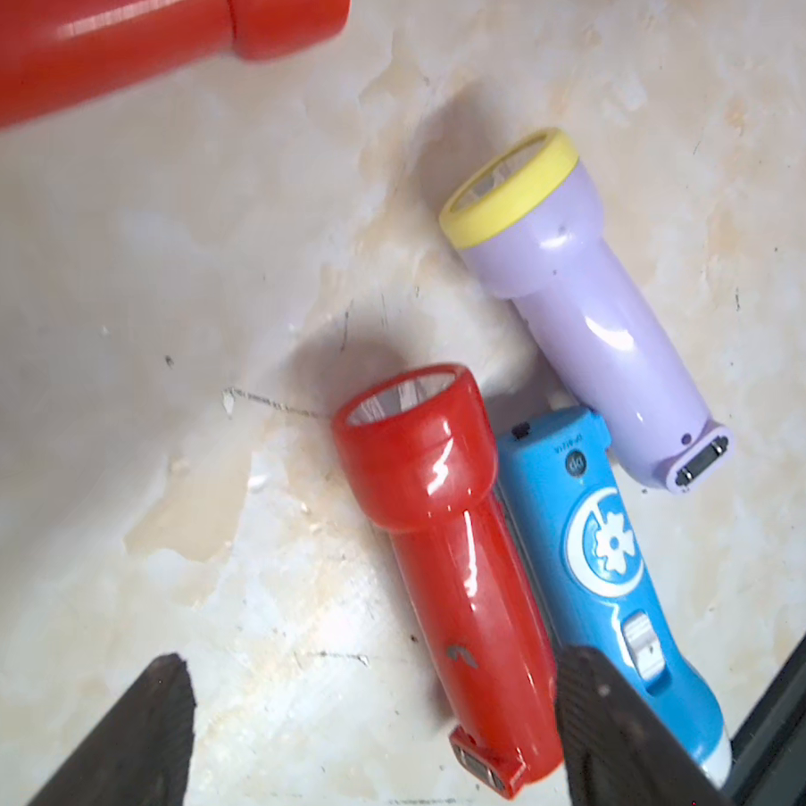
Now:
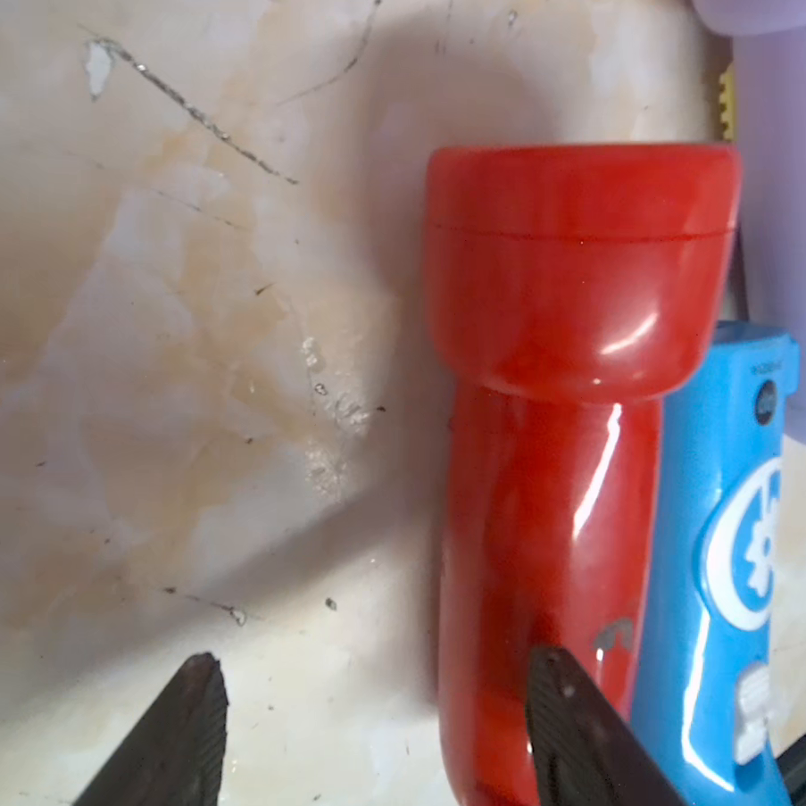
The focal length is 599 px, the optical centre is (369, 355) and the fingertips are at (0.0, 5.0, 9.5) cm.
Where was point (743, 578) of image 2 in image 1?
[601, 567]
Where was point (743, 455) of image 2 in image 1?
[568, 498]
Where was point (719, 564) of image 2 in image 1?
[578, 564]
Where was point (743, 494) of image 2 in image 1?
[578, 520]
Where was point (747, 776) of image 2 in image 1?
[659, 686]
